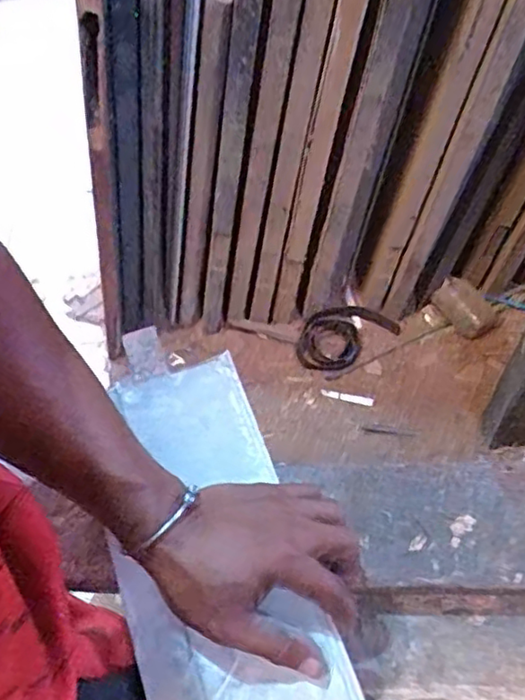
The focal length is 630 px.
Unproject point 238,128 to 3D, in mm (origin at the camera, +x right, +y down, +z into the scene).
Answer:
(-37, -358, 1043)

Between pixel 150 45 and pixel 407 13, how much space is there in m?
0.36

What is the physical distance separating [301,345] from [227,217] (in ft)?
1.12

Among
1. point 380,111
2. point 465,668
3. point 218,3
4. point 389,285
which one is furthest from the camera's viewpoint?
point 389,285

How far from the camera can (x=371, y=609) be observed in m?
0.48

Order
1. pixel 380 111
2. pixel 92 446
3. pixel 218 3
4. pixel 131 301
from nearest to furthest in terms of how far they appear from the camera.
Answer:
pixel 92 446 < pixel 218 3 < pixel 380 111 < pixel 131 301

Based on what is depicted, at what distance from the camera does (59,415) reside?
14.79 inches

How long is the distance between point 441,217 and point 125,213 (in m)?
0.63

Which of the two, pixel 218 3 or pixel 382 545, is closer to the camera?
pixel 382 545

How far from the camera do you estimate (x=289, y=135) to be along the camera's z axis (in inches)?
41.90

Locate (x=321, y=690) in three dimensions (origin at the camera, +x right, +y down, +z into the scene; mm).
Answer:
(37, 215, 382)

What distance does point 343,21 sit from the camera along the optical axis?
0.87 m

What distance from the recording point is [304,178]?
1.15 metres

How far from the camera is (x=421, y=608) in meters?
0.48

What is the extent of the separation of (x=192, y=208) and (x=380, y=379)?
1.729ft

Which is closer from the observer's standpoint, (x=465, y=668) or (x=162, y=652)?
(x=162, y=652)

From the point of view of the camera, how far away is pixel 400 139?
3.734 feet

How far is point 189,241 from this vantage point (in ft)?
4.29

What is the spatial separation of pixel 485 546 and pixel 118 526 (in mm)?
279

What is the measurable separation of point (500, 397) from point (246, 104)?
2.513ft

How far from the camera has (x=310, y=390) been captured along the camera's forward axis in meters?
1.37

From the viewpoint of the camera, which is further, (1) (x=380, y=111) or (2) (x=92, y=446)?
(1) (x=380, y=111)

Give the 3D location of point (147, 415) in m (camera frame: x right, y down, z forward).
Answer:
(-0.087, 0.051, 0.485)
